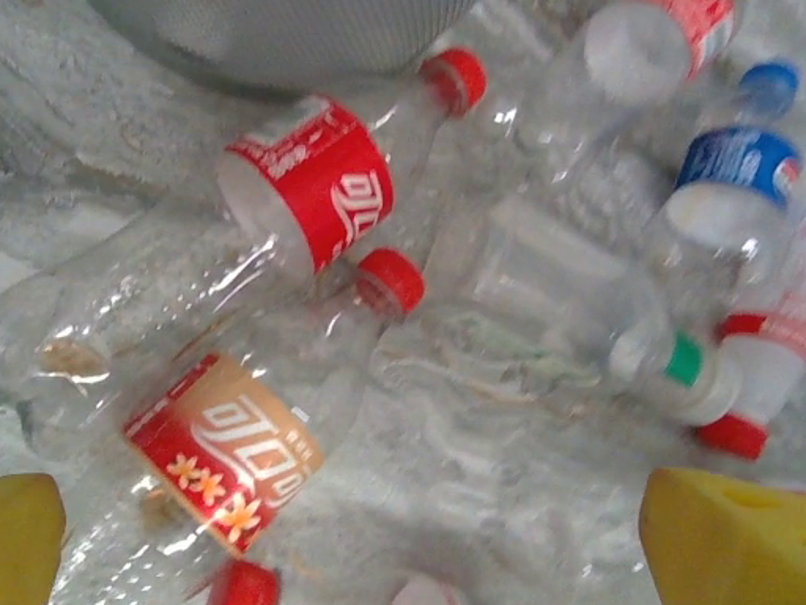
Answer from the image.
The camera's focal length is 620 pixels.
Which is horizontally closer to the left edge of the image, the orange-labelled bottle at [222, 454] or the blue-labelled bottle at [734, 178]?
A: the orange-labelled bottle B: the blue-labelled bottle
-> A: the orange-labelled bottle
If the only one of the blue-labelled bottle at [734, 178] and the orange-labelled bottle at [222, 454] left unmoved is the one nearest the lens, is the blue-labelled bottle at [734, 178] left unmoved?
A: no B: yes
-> A: no
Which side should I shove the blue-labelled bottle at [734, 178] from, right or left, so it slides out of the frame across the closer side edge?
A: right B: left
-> B: left
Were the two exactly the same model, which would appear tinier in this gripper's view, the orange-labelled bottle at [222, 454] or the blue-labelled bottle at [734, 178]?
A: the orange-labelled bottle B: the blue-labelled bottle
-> B: the blue-labelled bottle
